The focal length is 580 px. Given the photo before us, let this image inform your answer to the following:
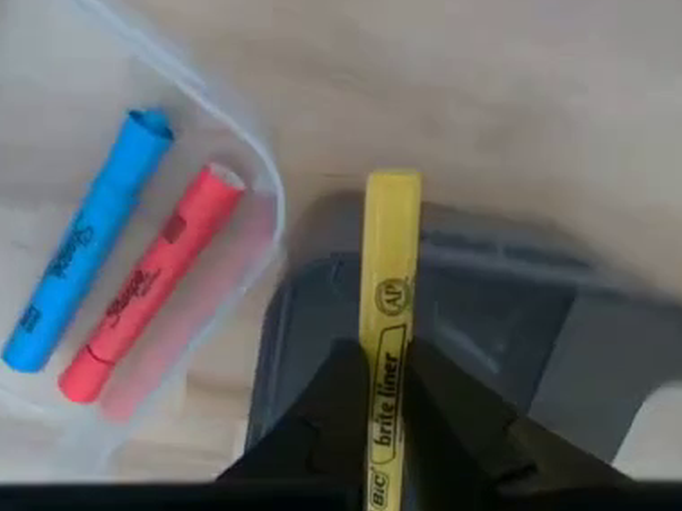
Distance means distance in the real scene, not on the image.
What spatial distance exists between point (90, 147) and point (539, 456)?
0.670ft

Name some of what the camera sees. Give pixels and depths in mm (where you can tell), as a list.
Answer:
- yellow highlighter [386, 330]: 99 mm
- clear bin [227, 108]

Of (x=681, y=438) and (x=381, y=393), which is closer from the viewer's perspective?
(x=381, y=393)

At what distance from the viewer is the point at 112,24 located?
0.666ft

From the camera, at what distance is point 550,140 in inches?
8.79

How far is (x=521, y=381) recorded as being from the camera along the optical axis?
0.27 m

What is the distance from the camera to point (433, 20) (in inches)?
8.12

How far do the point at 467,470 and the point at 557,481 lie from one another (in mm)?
11

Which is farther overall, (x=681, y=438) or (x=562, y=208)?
(x=681, y=438)

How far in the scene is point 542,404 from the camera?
0.887 ft

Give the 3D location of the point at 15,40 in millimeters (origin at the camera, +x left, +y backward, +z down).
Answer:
(115, -204, -76)

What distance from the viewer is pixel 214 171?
0.20 meters

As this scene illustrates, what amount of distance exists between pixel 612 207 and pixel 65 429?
26.2 cm

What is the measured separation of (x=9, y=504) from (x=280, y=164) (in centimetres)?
19.5

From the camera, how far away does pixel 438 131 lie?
22.1 centimetres

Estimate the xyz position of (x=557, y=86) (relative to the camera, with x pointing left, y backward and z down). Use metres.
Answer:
(-0.080, -0.216, -0.062)

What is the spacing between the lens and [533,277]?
9.64 inches

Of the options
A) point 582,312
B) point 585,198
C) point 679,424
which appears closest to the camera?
point 585,198
